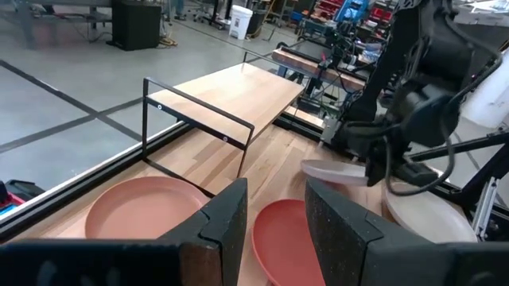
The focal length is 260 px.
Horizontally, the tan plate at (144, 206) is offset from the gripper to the left.
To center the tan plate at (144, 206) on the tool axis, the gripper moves 198 millimetres left and 188 millimetres down.
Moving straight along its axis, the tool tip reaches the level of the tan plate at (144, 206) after 270 millimetres.
